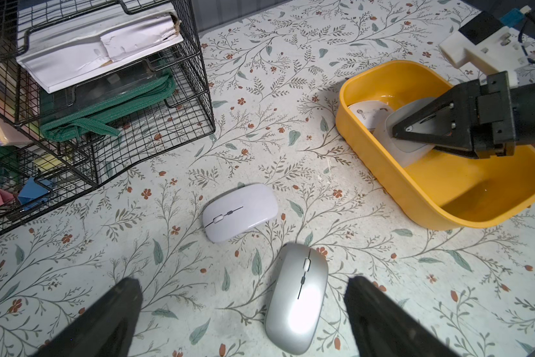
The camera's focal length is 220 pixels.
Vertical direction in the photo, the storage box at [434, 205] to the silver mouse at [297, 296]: down.
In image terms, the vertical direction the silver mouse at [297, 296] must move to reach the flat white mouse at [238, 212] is up.
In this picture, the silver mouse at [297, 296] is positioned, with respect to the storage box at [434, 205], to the left.
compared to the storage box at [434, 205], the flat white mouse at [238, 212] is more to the left in this shot.
